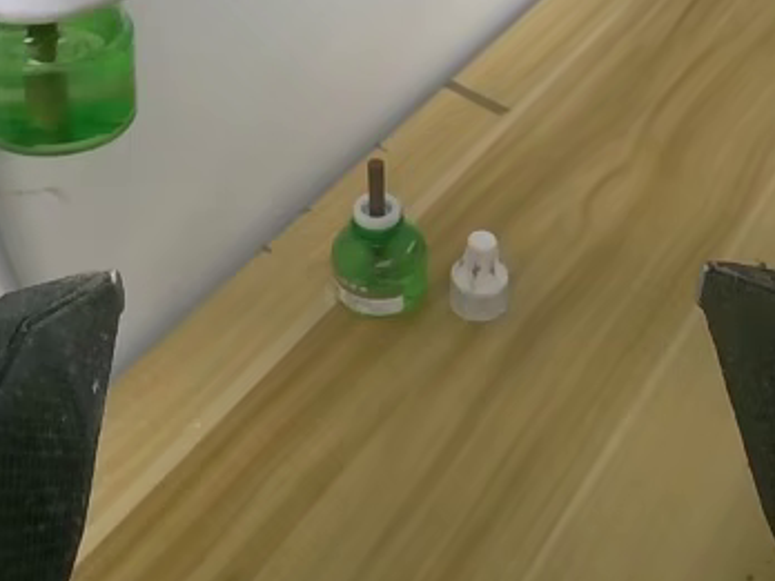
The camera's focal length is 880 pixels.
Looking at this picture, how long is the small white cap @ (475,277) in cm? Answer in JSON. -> {"value_cm": 4.3}
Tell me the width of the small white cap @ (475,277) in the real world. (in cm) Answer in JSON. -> {"value_cm": 2.7}
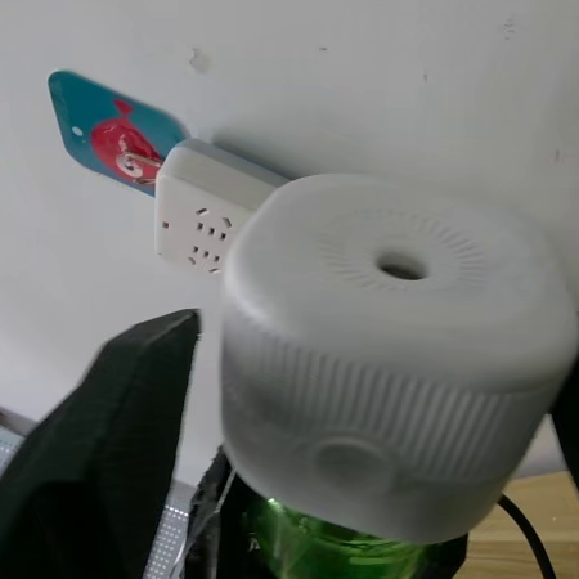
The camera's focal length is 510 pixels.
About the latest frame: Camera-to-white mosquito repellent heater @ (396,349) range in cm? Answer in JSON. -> {"value_cm": 6.8}
